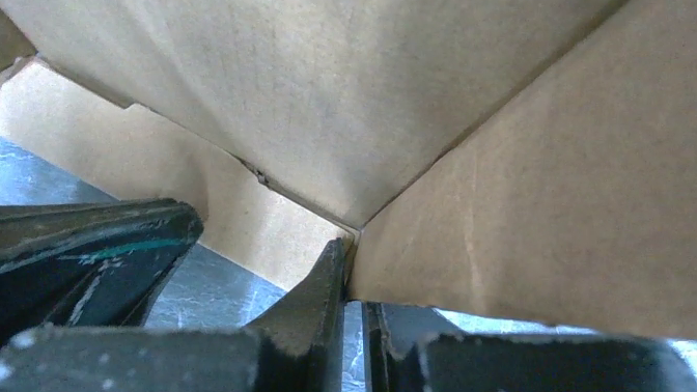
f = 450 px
**Question:** side-to-side offset of the cardboard at 602,218 from fingertips
**Answer:** right 27 millimetres

**Question:** side-to-side offset of the box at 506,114 from fingertips
**Answer:** right 24 millimetres

